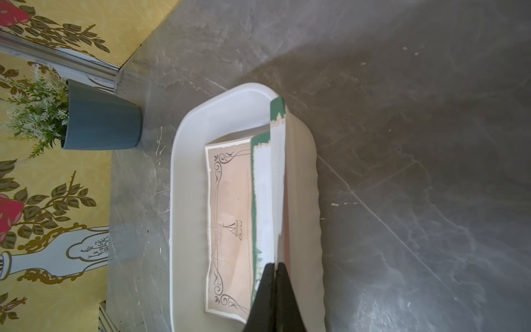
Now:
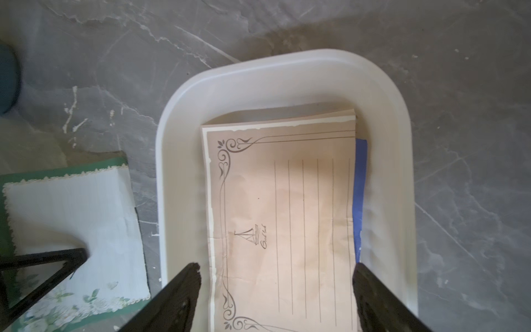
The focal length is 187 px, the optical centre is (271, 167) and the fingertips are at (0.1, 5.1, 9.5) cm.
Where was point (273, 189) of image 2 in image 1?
[246, 192]
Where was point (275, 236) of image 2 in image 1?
[247, 230]
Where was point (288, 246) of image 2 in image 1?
[255, 239]
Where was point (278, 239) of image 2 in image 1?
[249, 233]
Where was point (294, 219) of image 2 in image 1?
[259, 216]
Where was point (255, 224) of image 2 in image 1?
[236, 219]
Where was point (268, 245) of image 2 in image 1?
[243, 237]
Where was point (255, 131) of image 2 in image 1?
[235, 147]
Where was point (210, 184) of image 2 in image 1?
[210, 187]
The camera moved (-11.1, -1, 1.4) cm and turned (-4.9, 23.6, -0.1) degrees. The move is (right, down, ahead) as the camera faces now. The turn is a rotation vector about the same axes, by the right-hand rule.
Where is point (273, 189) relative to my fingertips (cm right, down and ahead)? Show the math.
Match in image 1: (246, 192)
Lens distortion: small
Without the rotation = (246, 192) rotated by (4.9, -23.6, 0.1) degrees = (158, 178)
Disparity in x = 158 - 273 = -115 px
Pixels from centre = 158 - 271 = -113 px
Depth = (focal length * move right - pixels from centre * move ahead) / disparity = (187 * (-11.1) - (-113) * 1.4) / (-115) = (-2075.7 - (-158.2)) / (-115) = -1917.5 / (-115) = 16.7 cm
Right of the camera = (x - centre x) * depth / focal length = (273 - 271) * 16.7 / 187 = 0.2 cm
Down from the camera = (y - centre y) * depth / focal length = (189 - 167) * 16.7 / 187 = 2.0 cm
From the fingertips = (right, down, depth) - fingertips = (0.2, 2.0, 16.7) - (0.1, 5.1, 9.5) = (0.1, -3.1, 7.2) cm
Between the fingers? no
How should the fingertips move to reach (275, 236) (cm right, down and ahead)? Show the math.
Match in image 1: (247, 230)
Lens distortion: small
Without the rotation = (247, 230) rotated by (4.9, -23.6, 0.1) degrees = (161, 220)
Disparity in x = 161 - 275 = -114 px
Pixels from centre = 161 - 271 = -110 px
Depth = (focal length * move right - pixels from centre * move ahead) / disparity = (187 * (-11.1) - (-110) * 1.4) / (-114) = (-2075.7 - (-154)) / (-114) = -1921.7 / (-114) = 16.9 cm
Right of the camera: about 0.4 cm
Down from the camera: about 5.9 cm
From the fingertips = (right, down, depth) - fingertips = (0.4, 5.9, 16.9) - (0.1, 5.1, 9.5) = (0.3, 0.8, 7.4) cm
Between the fingers? no
